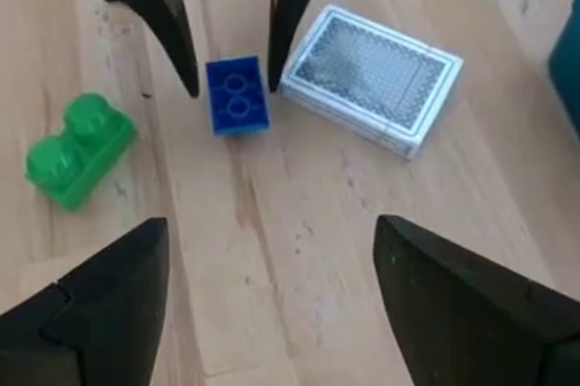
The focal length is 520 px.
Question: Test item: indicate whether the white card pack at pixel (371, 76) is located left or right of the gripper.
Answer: right

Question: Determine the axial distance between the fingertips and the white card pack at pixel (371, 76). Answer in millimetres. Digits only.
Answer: 207

